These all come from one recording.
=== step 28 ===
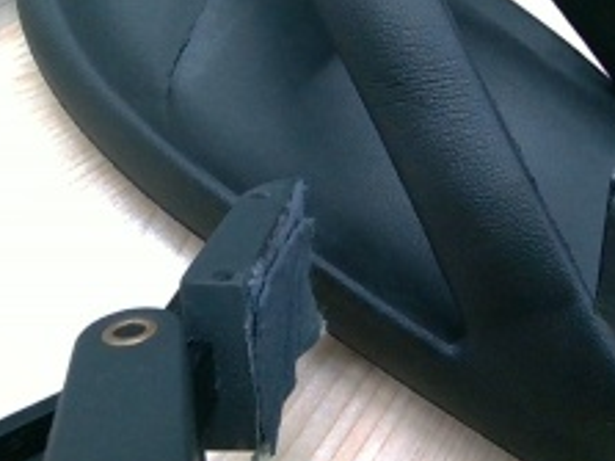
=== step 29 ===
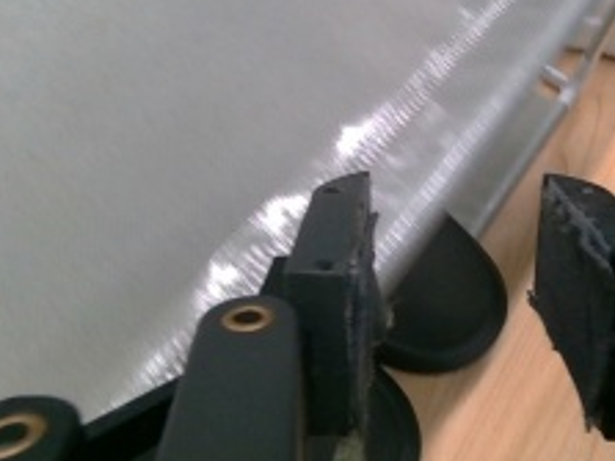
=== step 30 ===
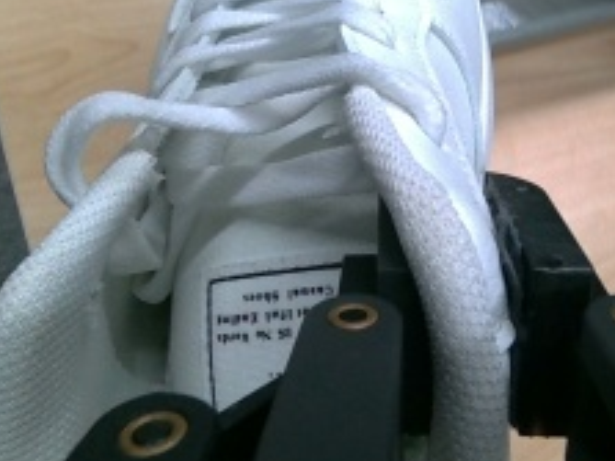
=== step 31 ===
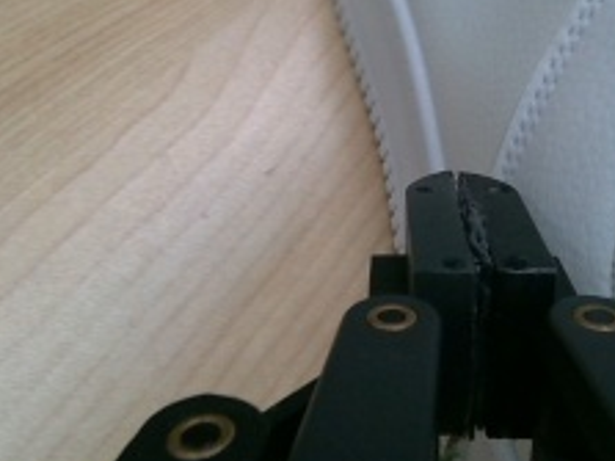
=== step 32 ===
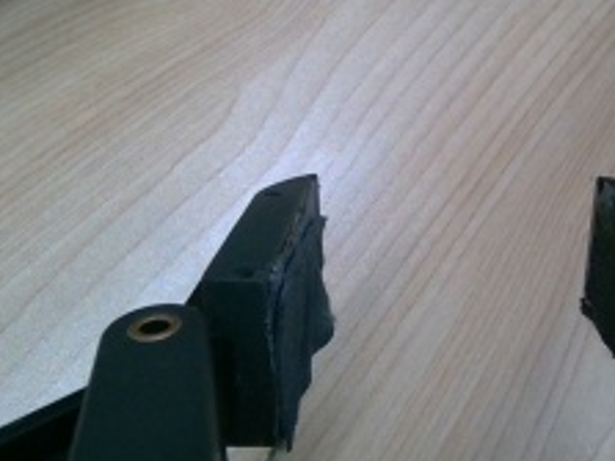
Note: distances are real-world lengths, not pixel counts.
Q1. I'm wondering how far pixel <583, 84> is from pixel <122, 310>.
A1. 0.161 meters

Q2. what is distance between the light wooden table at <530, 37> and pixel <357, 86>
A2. 0.070 meters

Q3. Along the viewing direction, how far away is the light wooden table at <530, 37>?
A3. 0.201 meters

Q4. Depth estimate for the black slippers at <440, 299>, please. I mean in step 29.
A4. 0.298 meters

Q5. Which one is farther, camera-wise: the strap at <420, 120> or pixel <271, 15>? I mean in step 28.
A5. pixel <271, 15>

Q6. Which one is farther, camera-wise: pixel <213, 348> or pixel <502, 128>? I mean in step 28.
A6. pixel <502, 128>

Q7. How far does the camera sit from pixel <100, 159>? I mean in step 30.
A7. 0.227 meters

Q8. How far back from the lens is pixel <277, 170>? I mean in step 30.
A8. 0.111 meters

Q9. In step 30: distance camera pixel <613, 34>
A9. 0.292 meters

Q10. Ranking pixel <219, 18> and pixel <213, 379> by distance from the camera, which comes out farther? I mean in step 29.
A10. pixel <219, 18>

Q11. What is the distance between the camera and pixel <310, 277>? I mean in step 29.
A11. 0.078 meters

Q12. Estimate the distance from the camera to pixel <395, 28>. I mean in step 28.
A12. 0.100 meters

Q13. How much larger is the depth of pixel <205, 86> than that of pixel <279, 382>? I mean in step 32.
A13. 0.098 meters

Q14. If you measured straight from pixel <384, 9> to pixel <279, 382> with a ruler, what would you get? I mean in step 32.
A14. 0.154 meters

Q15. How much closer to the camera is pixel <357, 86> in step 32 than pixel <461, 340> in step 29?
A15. 0.104 meters

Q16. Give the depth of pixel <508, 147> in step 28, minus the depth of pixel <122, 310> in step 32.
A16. -0.056 meters

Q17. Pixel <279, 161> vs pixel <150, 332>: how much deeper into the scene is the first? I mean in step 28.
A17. 0.070 meters

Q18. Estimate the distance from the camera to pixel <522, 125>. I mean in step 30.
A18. 0.261 meters

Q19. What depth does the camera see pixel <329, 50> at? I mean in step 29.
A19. 0.175 meters

